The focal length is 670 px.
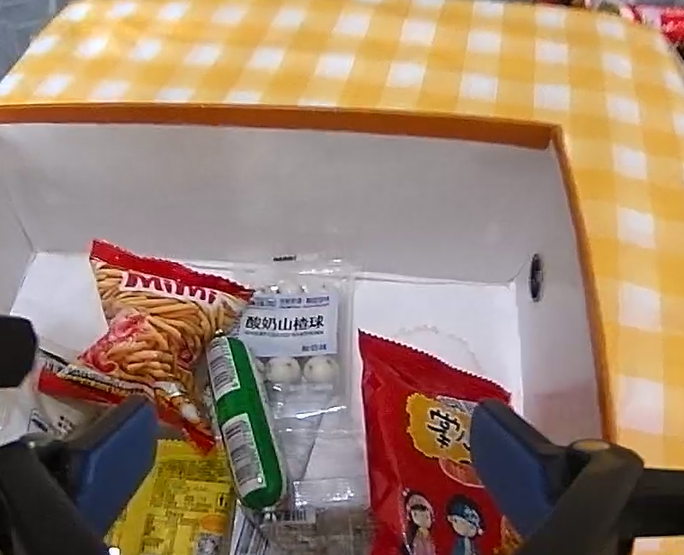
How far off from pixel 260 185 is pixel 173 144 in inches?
1.87

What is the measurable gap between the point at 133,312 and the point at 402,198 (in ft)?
0.451

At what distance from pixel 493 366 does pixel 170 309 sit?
163mm

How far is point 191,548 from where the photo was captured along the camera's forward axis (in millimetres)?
256

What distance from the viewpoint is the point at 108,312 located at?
295mm

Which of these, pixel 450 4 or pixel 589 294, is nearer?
pixel 589 294

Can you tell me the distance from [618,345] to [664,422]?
2.01 inches

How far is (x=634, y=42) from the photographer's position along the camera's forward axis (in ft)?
1.747

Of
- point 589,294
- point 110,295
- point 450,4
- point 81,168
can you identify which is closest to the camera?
point 589,294

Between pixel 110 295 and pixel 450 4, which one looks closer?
pixel 110 295

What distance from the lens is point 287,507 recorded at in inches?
10.42

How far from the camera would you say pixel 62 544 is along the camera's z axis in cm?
6.5

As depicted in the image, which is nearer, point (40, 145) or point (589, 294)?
point (589, 294)

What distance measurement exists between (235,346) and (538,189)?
6.09 inches

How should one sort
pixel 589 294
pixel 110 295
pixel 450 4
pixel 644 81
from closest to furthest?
pixel 589 294
pixel 110 295
pixel 644 81
pixel 450 4

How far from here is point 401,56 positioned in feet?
1.681

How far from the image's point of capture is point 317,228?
13.70 inches

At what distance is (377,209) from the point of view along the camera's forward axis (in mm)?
332

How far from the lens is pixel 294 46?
52.6cm

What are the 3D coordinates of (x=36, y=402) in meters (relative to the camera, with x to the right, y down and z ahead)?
(-0.129, 0.054, 0.263)

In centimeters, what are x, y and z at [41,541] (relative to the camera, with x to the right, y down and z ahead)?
(-3.3, 3.0, 6.5)

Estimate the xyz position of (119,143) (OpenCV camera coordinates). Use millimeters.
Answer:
(-108, -65, 312)

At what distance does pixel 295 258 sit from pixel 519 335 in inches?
5.03
